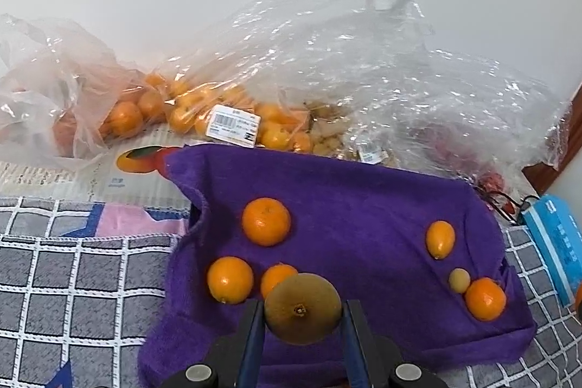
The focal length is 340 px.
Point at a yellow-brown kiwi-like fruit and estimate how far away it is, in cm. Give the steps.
Position in the image: (302, 309)
Opposite edges: (276, 335), (329, 282)
Apparent size = √((329 − 276)² + (335 − 282)²) = 75 px
Actual size ≈ 2.7 cm
Distance = focal length × actual size ÷ apparent size = 340 × 2.7 ÷ 75 = 12.2 cm
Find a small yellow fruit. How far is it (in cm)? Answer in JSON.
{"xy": [441, 233], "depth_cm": 32.5}
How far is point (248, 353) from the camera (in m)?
0.089
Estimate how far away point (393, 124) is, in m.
0.352
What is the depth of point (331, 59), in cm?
34.2
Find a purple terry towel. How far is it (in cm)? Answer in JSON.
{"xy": [359, 218], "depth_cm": 33.9}
